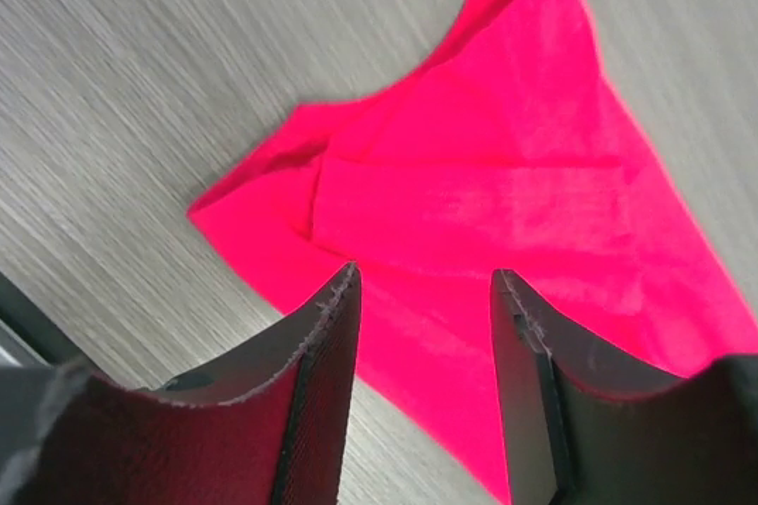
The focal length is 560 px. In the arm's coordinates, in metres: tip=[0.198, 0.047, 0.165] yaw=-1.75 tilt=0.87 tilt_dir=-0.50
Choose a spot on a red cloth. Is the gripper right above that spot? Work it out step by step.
Red cloth: pixel (501, 158)
Spot straight below the gripper: (328, 229)
Error right in the image ~ 0.100 m
Error up in the image ~ 0.039 m
Image right, in the arm's axes = (cos(yaw), sin(yaw)) = (cos(-1.75), sin(-1.75)) = (-0.178, -0.984)
Image up, in the arm's axes = (-sin(yaw), cos(yaw)) = (0.984, -0.178)
Move = error right * image right + error up * image up = 0.100 * (-0.178, -0.984) + 0.039 * (0.984, -0.178) = (0.021, -0.105) m
Target = tip + move = (0.198, 0.047) + (0.021, -0.105) = (0.219, -0.058) m
Length of the move = sqrt(0.021**2 + (-0.105)**2) = 0.107 m
Lined up (within 0.02 m)? 0.107 >= 0.02, so no
